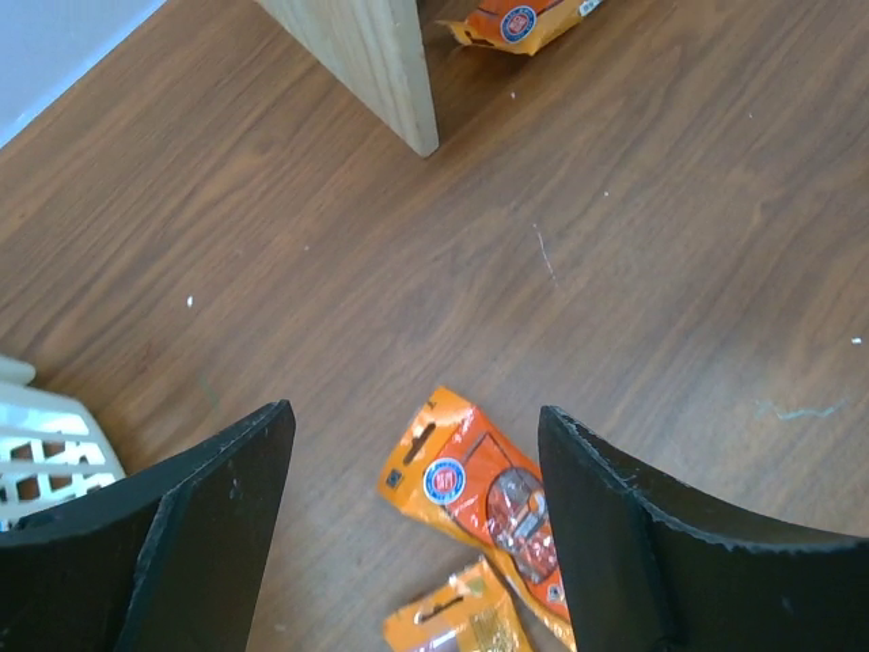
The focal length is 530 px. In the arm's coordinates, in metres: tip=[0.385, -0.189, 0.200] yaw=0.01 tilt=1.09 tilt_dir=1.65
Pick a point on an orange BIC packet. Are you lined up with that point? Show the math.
Orange BIC packet: pixel (454, 474)
Where the gripper would land if lowered straight down: (461, 442)
Error right in the image: about -0.004 m
Error up in the image: about -0.019 m
Image right, in the arm's axes = (cos(yaw), sin(yaw)) = (cos(0.01), sin(0.01)) = (1.000, 0.010)
Image up, in the arm's axes = (-sin(yaw), cos(yaw)) = (-0.010, 1.000)
Move = error right * image right + error up * image up = -0.004 * (1.000, 0.010) + (-0.019) * (-0.010, 1.000) = (-0.004, -0.019) m
Goal = tip + move = (0.385, -0.189) + (-0.004, -0.019) = (0.381, -0.208) m
Length of the move = sqrt((-0.004)^2 + (-0.019)^2) = 0.019 m
Lined up (within 0.02 m)? 0.019 < 0.02, so yes
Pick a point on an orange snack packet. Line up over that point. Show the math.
Orange snack packet: pixel (513, 26)
Where the gripper would land if lowered straight down: (461, 442)
Error right in the image: about 0.038 m
Error up in the image: about 0.271 m
Image right, in the arm's axes = (cos(yaw), sin(yaw)) = (cos(0.01), sin(0.01)) = (1.000, 0.010)
Image up, in the arm's axes = (-sin(yaw), cos(yaw)) = (-0.010, 1.000)
Move = error right * image right + error up * image up = 0.038 * (1.000, 0.010) + 0.271 * (-0.010, 1.000) = (0.035, 0.271) m
Goal = tip + move = (0.385, -0.189) + (0.035, 0.271) = (0.420, 0.082) m
Length of the move = sqrt(0.035^2 + 0.271^2) = 0.273 m
Lined up to begin with (within 0.02 m)? 0.273 >= 0.02, so no
